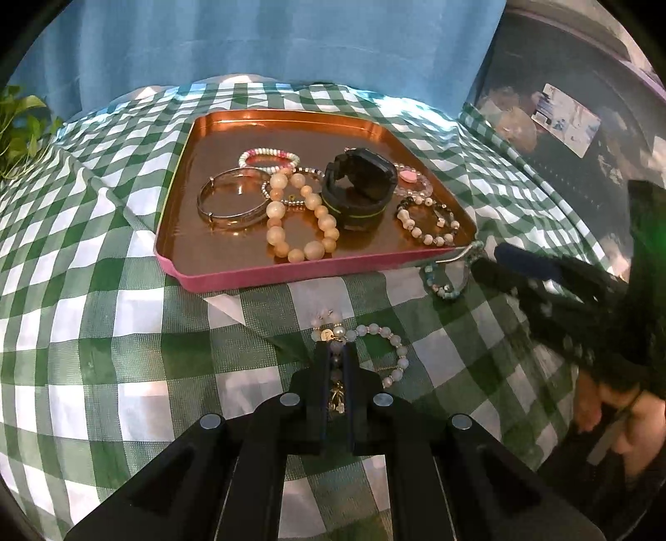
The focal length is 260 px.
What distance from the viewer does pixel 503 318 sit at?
16.7 centimetres

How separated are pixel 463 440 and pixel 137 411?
0.135 meters

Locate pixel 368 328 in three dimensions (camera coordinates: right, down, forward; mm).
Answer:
(19, 27, 140)

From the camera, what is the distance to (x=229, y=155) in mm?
215

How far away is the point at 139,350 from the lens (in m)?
0.100

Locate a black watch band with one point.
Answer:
(359,187)

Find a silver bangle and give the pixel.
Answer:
(233, 199)

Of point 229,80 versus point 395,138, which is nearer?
point 395,138

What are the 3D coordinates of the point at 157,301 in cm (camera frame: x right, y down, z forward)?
(-9.9, 1.1, 11.8)

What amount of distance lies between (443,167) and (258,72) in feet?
1.291

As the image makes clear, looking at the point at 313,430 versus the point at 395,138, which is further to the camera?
the point at 395,138

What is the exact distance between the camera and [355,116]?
346 mm

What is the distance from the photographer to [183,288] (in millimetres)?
128

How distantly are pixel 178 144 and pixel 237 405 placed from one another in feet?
0.827

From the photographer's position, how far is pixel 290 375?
0.115 metres

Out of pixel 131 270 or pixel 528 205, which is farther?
pixel 528 205

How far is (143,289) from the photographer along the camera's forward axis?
11.9 cm

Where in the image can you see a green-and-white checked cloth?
(104, 333)

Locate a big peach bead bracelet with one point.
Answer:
(300, 217)

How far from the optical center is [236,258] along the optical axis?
0.491ft

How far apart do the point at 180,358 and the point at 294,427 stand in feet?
0.245

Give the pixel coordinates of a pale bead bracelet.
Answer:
(376,330)

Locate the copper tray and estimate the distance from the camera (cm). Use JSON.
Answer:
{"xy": [266, 274], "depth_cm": 13.5}
